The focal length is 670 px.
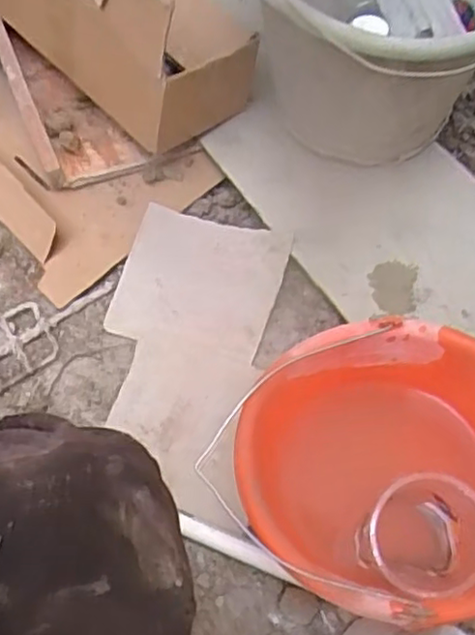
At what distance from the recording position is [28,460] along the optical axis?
10.76 inches

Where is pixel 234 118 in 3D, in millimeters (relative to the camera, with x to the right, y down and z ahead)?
(-4, -223, 790)

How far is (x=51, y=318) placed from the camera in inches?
29.27

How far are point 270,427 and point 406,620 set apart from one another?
0.602ft

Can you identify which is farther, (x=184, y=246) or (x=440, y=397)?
(x=184, y=246)

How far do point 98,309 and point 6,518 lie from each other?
1.712 ft

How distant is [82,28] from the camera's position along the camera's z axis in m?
0.763

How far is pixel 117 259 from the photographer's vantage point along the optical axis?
2.489 feet

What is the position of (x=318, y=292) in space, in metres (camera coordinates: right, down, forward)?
(0.086, -0.024, 0.718)

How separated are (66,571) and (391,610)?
0.300m

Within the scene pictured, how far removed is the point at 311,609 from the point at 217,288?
1.105 feet

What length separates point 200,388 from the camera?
0.693 meters

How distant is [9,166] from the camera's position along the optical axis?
2.642ft

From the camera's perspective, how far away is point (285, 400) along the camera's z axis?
555 millimetres

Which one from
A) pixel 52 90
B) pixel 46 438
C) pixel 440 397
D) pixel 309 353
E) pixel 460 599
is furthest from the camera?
pixel 52 90

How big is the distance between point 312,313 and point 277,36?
27.2cm

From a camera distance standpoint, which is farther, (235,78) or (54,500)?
(235,78)

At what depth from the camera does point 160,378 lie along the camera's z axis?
2.293 ft

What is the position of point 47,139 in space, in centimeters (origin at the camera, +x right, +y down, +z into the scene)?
(-21.9, -20.2, 79.3)

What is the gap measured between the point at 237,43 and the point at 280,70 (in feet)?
0.179

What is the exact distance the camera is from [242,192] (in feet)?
2.607

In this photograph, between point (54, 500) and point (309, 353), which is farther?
point (309, 353)

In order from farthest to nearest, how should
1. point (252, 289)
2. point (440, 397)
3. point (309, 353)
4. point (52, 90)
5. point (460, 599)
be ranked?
point (52, 90) → point (252, 289) → point (440, 397) → point (309, 353) → point (460, 599)
